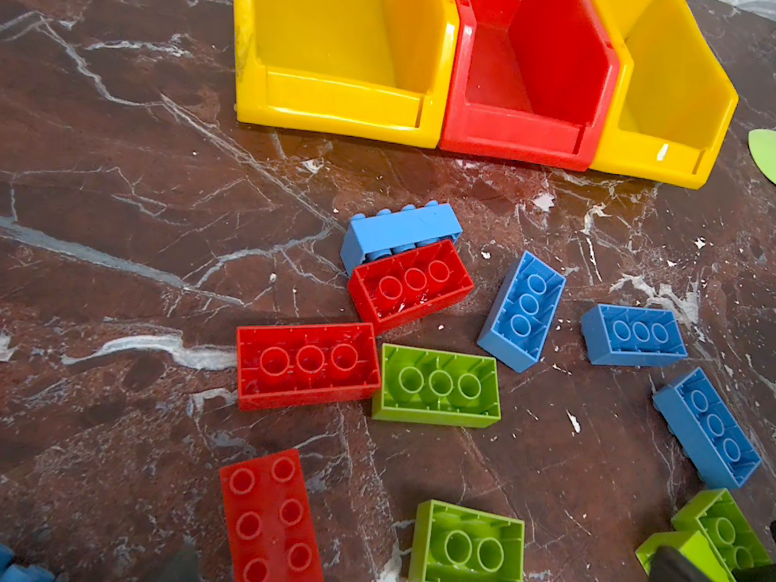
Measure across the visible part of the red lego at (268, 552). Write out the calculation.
Real size: about 3.2 cm
Opposite edges: (232, 559), (316, 543)
Size in the image = sqrt((316 - 232)^2 + (559 - 543)^2) = 86 px
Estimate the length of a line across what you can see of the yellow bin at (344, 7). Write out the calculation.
Real size: about 12.1 cm
Opposite edges: (235, 28), (457, 28)
Size in the image = 457 - 235 = 222 px
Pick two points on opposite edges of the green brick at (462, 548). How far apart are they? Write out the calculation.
Real size: about 5.3 cm
Opposite edges: (413, 539), (522, 560)
Size in the image = sqrt((522 - 413)^2 + (560 - 539)^2) = 111 px
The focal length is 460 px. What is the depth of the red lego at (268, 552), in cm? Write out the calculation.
Depth = focal length * real size / size in the image = 460 * 3.2 / 86 = 17.1 cm
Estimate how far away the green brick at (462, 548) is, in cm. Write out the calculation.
Depth = focal length * real size / size in the image = 460 * 5.3 / 111 = 22.0 cm
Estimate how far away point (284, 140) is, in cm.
28.6
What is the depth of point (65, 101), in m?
0.247
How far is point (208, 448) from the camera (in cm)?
20.4
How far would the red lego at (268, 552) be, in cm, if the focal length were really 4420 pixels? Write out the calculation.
Depth = focal length * real size / size in the image = 4420 * 3.2 / 86 = 164.5 cm
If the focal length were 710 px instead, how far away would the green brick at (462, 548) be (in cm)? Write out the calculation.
Depth = focal length * real size / size in the image = 710 * 5.3 / 111 = 33.9 cm
